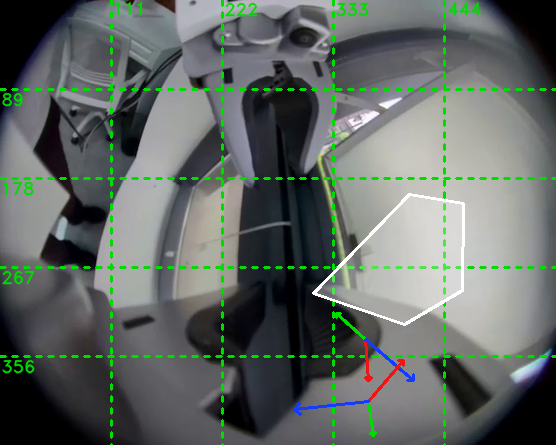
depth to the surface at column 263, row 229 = 5.7 inches.
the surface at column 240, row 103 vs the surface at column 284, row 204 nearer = The surface at column 240, row 103.
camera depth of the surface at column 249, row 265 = 5.9 inches.
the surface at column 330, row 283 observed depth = 4.1 inches.
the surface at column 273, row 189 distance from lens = 5.9 inches.
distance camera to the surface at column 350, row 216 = 15.8 inches.
